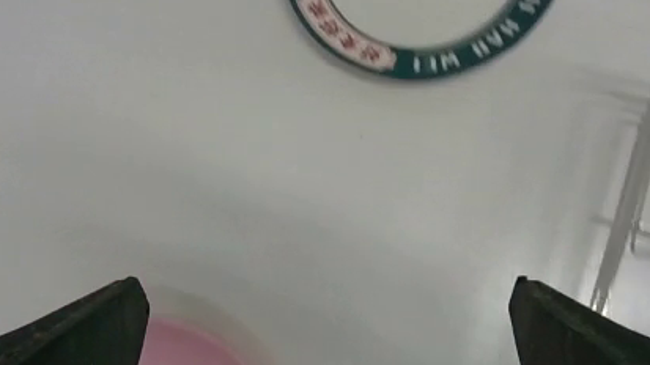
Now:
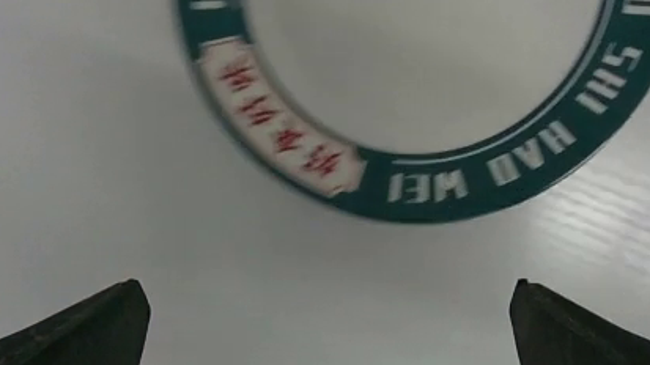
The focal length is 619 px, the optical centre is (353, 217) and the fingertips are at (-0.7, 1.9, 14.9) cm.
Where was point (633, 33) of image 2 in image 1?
out of view
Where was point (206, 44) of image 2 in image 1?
out of view
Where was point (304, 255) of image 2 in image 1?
[360, 114]
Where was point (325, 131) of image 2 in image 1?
[370, 39]
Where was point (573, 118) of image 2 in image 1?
[518, 16]
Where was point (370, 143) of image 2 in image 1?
[398, 44]
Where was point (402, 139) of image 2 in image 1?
[417, 38]
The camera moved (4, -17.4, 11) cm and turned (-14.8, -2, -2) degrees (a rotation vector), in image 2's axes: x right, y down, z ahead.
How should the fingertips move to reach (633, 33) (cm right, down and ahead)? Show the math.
Match in image 1: out of view, so can't triangulate
Depth ≈ 20.7 cm
Right of the camera = (x - centre x) * depth / focal length = (633 - 353) * 20.7 / 619 = 9.4 cm
Down from the camera = (y - centre y) * depth / focal length = (33 - 217) * 20.7 / 619 = -6.2 cm
Offset = (right, down, depth) - fingertips = (9.4, -6.2, 20.7) - (-0.7, 1.9, 14.9) = (10.1, -8.1, 5.8) cm
If I closed now, would that point be between the fingertips? no
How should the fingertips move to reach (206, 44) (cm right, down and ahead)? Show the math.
Match in image 1: out of view, so can't triangulate
Depth ≈ 23.1 cm
Right of the camera = (x - centre x) * depth / focal length = (206 - 353) * 23.1 / 619 = -5.5 cm
Down from the camera = (y - centre y) * depth / focal length = (44 - 217) * 23.1 / 619 = -6.5 cm
Offset = (right, down, depth) - fingertips = (-5.5, -6.5, 23.1) - (-0.7, 1.9, 14.9) = (-4.8, -8.4, 8.2) cm
If I closed now, would that point be between the fingertips? no
